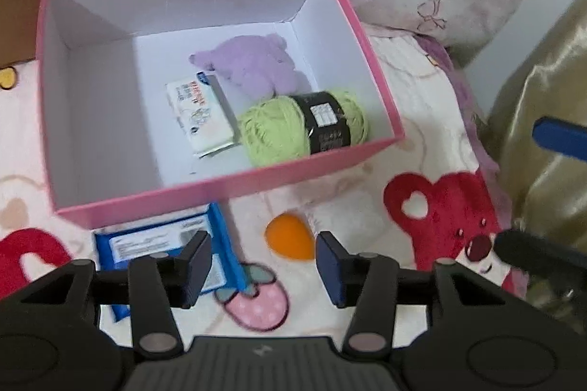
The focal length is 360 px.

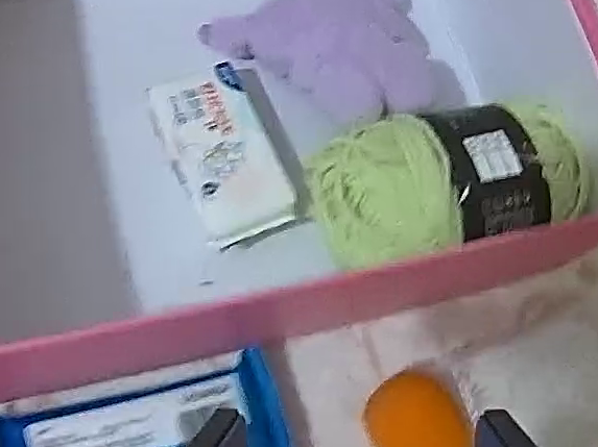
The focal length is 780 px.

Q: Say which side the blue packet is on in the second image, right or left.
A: left
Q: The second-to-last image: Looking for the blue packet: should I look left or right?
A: left
